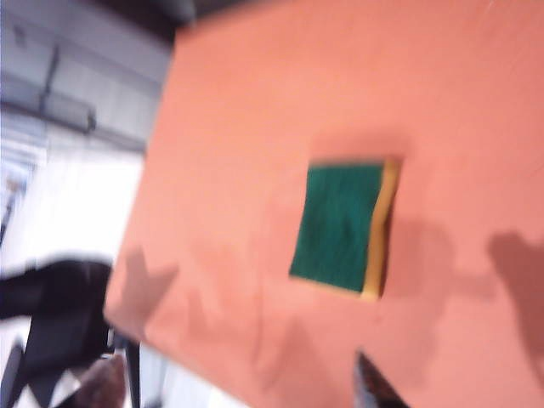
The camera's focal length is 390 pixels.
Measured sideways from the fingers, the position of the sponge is 5.6 cm to the right.
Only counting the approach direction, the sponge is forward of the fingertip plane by 18.4 cm.
